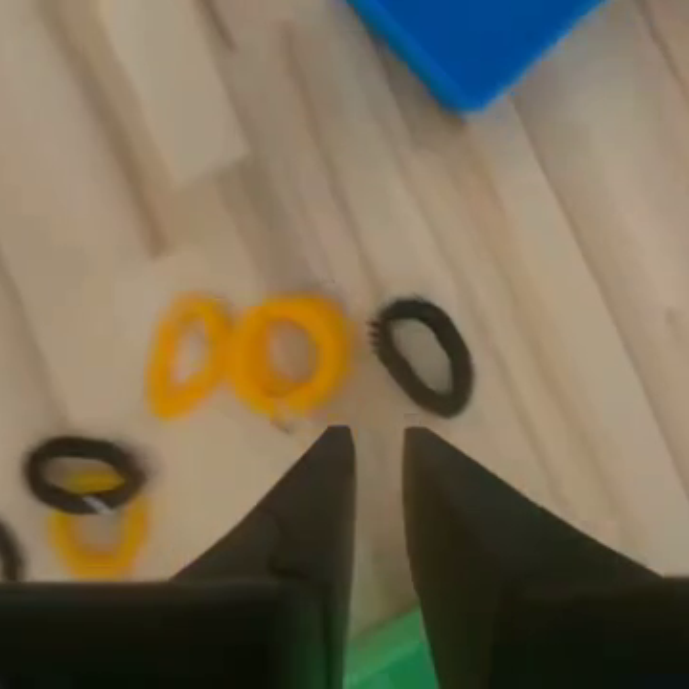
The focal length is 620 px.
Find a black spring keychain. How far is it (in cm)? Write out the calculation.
Position in the image: (439, 402)
Endpoints: (390, 305), (464, 408)
Size in pixels = sqrt((464 - 390)**2 + (408 - 305)**2) = 127 px
Real size ~ 5.7 cm
Distance = focal length * real size / size in pixels = 620 * 5.7 / 127 = 27.8 cm
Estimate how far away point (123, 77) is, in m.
0.297
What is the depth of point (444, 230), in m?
0.286
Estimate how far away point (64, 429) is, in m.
0.305
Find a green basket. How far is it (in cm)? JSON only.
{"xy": [397, 638], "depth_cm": 26.5}
